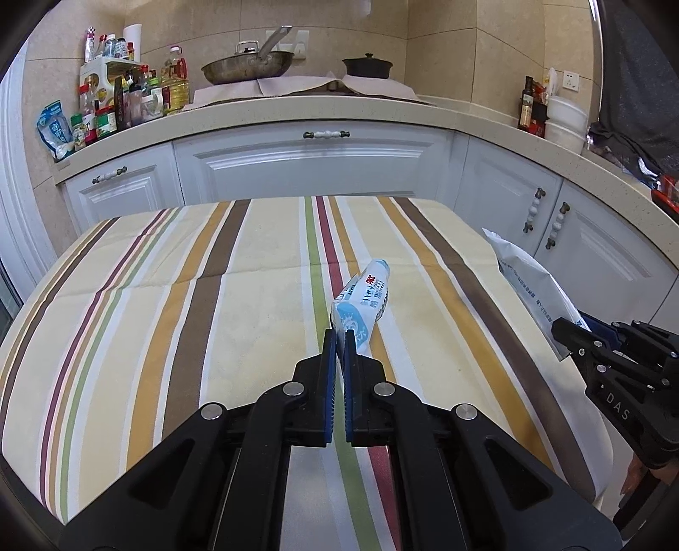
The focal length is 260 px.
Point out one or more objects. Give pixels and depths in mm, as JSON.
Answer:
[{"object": "white sachet", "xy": [526, 280], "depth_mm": 167}, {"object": "striped tablecloth", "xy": [170, 297], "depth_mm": 233}, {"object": "blue-and-white sachet", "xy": [363, 303], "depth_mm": 146}, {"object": "pot", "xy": [367, 66], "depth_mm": 687}, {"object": "wok", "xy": [248, 66], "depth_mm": 541}]

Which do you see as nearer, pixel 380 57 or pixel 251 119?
pixel 251 119

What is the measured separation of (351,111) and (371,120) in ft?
0.209

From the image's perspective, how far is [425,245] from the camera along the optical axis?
32.6 cm

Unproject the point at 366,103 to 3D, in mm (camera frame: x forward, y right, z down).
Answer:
(544, 64, -419)

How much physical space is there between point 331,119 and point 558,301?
0.607 meters

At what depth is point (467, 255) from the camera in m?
0.314

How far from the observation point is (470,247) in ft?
1.088

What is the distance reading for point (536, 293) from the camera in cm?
16.0

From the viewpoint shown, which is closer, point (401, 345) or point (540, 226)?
point (401, 345)

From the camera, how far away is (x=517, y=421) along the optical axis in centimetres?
14.1

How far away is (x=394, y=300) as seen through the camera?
0.245 metres

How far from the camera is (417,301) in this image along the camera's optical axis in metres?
0.244

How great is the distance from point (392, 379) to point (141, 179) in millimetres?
696

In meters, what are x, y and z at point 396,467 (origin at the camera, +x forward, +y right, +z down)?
(0.052, 0.014, 0.050)

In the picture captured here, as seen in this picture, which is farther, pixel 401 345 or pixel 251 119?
pixel 251 119

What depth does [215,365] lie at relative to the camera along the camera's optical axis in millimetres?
179

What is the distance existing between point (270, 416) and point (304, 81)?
28.96 inches
